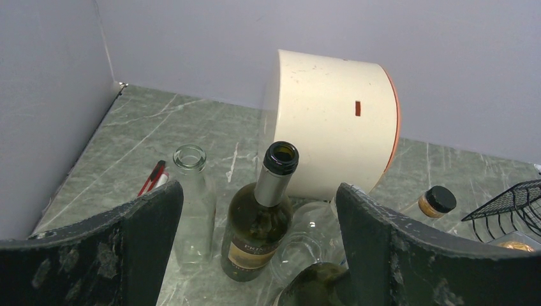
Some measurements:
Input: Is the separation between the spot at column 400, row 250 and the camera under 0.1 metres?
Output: yes
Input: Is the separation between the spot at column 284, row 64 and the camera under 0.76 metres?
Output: yes
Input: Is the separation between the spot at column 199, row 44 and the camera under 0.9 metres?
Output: yes
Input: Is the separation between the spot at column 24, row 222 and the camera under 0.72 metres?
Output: yes
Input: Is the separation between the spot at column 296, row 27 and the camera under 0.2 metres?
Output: no
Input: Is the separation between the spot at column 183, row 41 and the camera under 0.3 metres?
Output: no
